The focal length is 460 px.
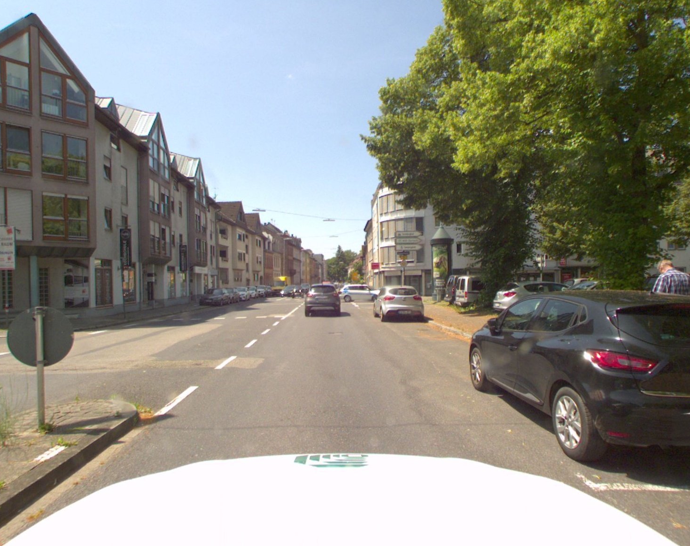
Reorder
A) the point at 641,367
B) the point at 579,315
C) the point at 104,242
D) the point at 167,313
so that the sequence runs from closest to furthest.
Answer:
the point at 641,367
the point at 579,315
the point at 104,242
the point at 167,313

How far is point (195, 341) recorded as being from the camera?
12646mm

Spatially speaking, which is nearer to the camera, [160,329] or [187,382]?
[187,382]

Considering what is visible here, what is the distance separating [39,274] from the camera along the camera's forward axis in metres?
21.7

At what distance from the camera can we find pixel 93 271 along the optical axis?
74.8 ft

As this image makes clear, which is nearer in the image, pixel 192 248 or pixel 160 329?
pixel 160 329

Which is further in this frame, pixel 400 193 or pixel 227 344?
pixel 400 193

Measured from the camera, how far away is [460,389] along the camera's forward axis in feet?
21.5

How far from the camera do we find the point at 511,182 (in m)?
20.2

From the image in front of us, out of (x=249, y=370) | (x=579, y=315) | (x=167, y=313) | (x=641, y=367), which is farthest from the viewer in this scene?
(x=167, y=313)

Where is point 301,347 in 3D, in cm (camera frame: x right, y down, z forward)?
(-110, 182, 1117)

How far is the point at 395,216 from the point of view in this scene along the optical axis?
160 ft

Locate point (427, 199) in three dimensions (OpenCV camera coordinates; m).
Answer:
(3.66, -3.22, 20.63)

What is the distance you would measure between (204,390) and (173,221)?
109ft

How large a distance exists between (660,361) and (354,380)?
4.54m

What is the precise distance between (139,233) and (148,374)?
23.9 m

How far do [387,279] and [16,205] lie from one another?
3751 cm

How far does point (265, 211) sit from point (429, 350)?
35949 mm

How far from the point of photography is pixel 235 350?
10583 mm

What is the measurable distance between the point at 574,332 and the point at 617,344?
515mm

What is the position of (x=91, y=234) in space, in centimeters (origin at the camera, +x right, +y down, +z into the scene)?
(-1229, -180, 2154)

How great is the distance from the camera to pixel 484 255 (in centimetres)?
2098

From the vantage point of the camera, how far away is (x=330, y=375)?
7.64 meters
